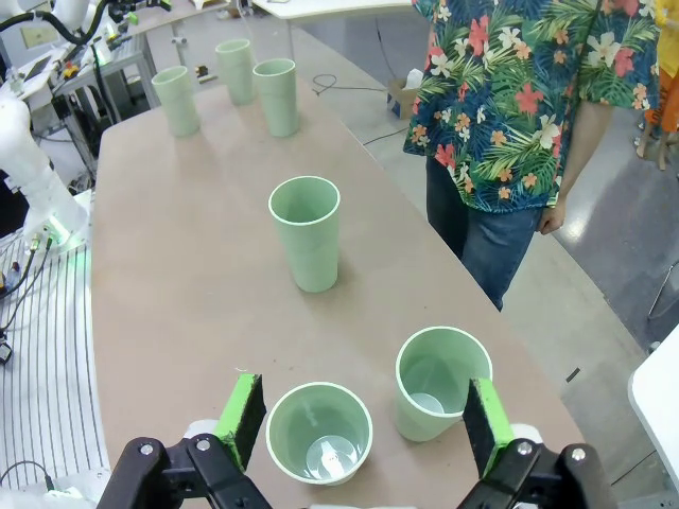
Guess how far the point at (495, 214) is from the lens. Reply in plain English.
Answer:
0.755 meters or so.
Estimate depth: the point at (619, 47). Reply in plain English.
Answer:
Somewhere near 0.418 meters.
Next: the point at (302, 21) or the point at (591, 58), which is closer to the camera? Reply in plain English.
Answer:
The point at (591, 58) is nearer the lens.
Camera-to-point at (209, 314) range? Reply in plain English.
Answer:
About 0.557 meters.
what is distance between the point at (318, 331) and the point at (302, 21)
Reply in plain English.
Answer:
About 1.570 meters.
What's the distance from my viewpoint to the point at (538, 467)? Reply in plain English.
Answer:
Depth: 0.082 meters.
